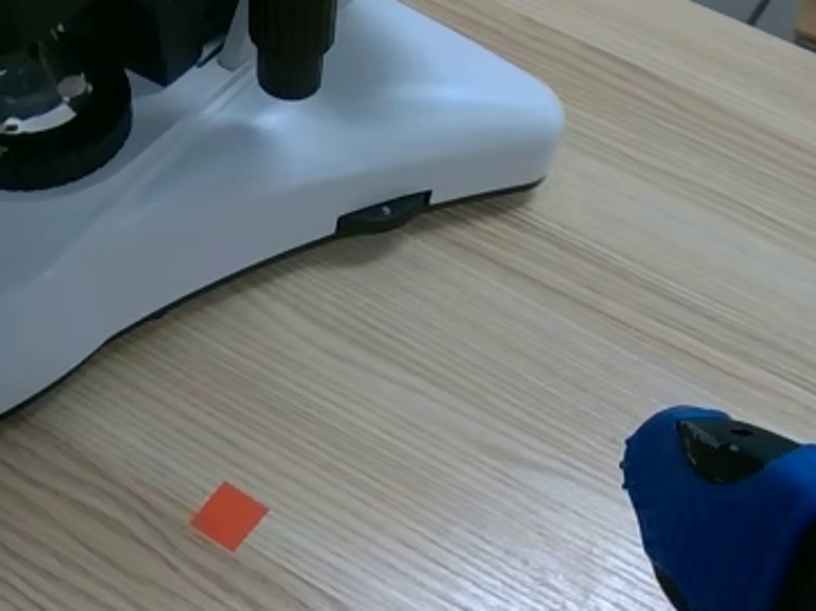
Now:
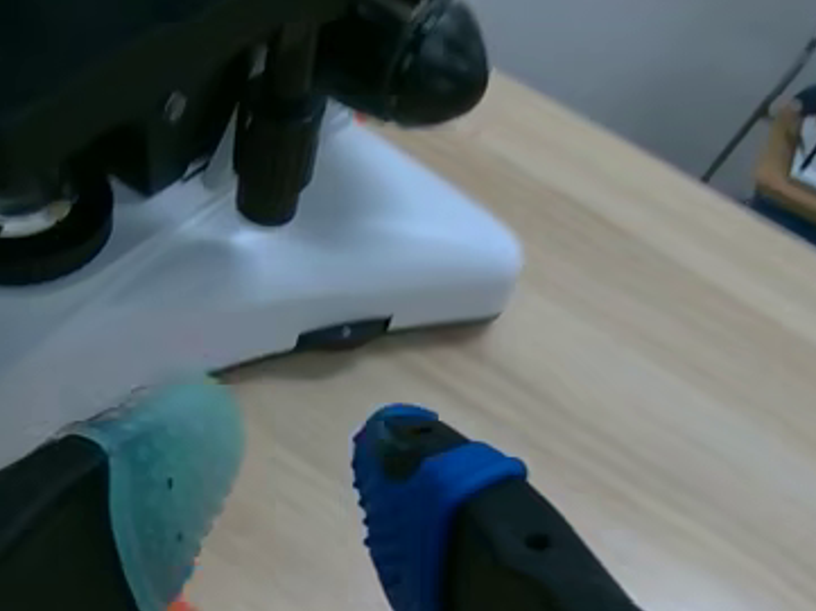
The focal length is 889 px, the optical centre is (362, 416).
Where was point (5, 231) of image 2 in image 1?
[23, 130]
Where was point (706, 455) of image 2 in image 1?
[774, 304]
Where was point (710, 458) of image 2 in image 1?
[779, 306]
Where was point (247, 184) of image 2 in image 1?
[267, 55]
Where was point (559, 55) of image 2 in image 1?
out of view
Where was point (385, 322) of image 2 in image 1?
[425, 197]
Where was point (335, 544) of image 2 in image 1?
[398, 428]
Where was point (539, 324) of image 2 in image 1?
[585, 187]
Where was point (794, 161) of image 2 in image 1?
out of view
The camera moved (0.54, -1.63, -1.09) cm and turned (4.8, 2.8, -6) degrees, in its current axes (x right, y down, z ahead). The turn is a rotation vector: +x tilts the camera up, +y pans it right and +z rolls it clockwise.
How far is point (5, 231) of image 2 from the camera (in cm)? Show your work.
Same point in image 1: (23, 130)
Lens distortion: small
Corrected for the turn = (23, 130) rotated by (-4.8, -2.8, 6) degrees = (9, 170)
Parallax in y = 170 - 231 = -61 px
Pixels from centre = 170 - 416 = -246 px
Depth = (focal length * move down - pixels from centre * move ahead) / parallax = (889 * (-1.63) - (-246) * (-1.09)) / (-61) = (-1449.07 - 268.14) / (-61) = -1717.21 / (-61) = 28.2 cm
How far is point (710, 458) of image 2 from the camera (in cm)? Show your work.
Same point in image 1: (779, 306)
Lens distortion: small
Corrected for the turn = (779, 306) rotated by (-4.8, -2.8, 6) degrees = (730, 423)
Parallax in y = 423 - 458 = -35 px
Pixels from centre = 423 - 416 = 7 px
Depth = (focal length * move down - pixels from centre * move ahead) / parallax = (889 * (-1.63) - 7 * (-1.09)) / (-35) = (-1449.07 - (-7.63)) / (-35) = -1441.44 / (-35) = 41.2 cm
